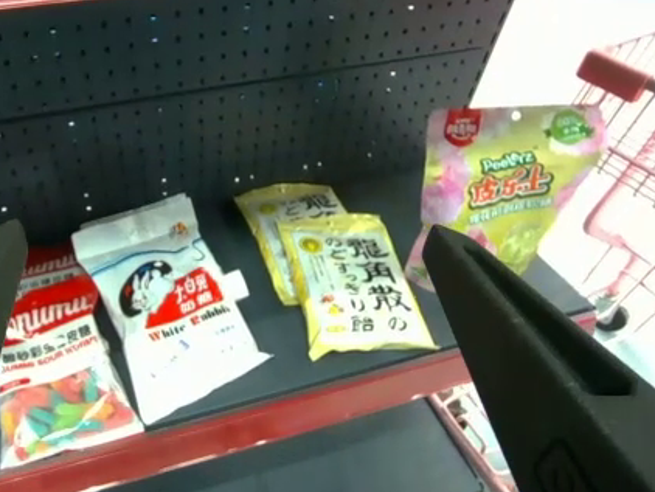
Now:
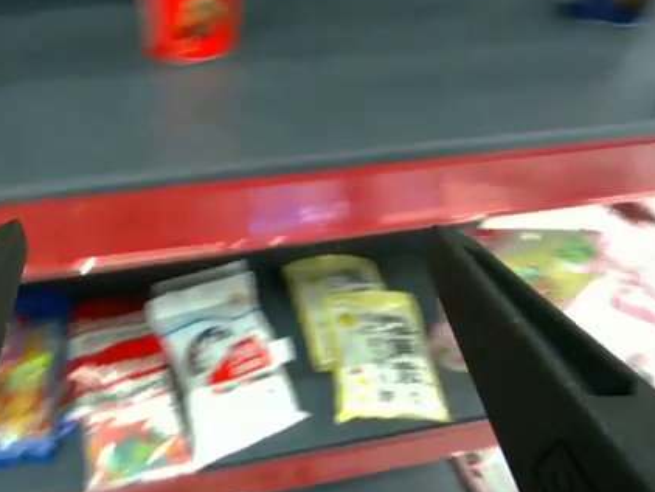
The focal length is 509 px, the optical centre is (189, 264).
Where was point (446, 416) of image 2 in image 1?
[433, 342]
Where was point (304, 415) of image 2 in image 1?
[266, 356]
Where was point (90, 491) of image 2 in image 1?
[6, 467]
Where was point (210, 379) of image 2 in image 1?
[149, 321]
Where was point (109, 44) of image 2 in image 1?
out of view
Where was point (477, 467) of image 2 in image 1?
[463, 418]
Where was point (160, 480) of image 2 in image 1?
[94, 447]
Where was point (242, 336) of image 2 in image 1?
[188, 269]
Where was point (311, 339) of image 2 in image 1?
[272, 270]
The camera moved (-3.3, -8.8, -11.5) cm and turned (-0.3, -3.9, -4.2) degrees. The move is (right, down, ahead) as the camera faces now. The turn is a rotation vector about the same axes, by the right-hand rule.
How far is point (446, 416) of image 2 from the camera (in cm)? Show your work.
In image 1: (433, 342)
Lens distortion: small
With the camera's turn undone = (433, 342) rotated by (0.3, 3.9, 4.2) degrees = (470, 362)
Parallax in y = 362 - 416 = -54 px
Pixels from centre = 362 - 264 = 98 px
Depth = (focal length * move down - pixels from centre * move ahead) / parallax = (509 * (-8.8) - 98 * (-11.5)) / (-54) = (-4479.2 - (-1127)) / (-54) = -3352.2 / (-54) = 62.1 cm
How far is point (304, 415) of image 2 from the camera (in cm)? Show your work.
In image 1: (266, 356)
Lens distortion: small
With the camera's turn undone = (266, 356) rotated by (0.3, 3.9, 4.2) degrees = (295, 361)
Parallax in y = 361 - 415 = -54 px
Pixels from centre = 361 - 264 = 97 px
Depth = (focal length * move down - pixels from centre * move ahead) / parallax = (509 * (-8.8) - 97 * (-11.5)) / (-54) = (-4479.2 - (-1115.5)) / (-54) = -3363.7 / (-54) = 62.3 cm
